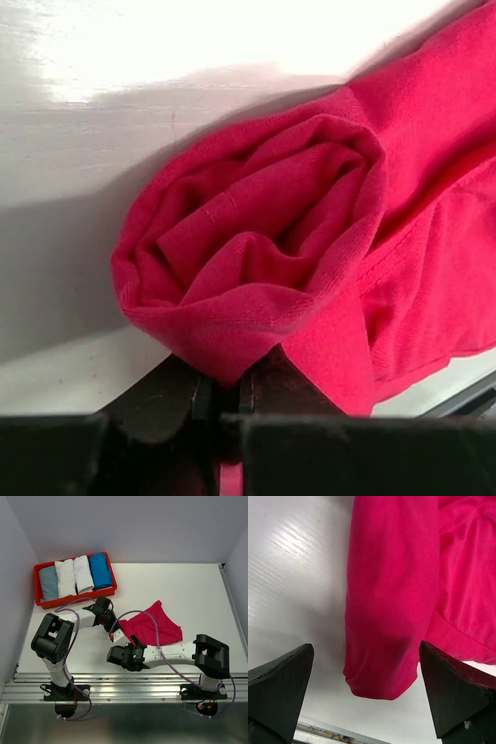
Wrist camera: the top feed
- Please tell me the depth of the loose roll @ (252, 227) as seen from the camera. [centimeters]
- about 12.7 cm
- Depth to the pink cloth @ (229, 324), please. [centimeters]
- about 10.2 cm
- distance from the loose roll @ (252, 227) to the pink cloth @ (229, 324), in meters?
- about 0.033 m
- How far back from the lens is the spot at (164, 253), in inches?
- about 4.7 in
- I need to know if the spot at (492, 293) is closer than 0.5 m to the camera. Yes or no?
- yes
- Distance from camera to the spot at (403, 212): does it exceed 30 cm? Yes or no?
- no
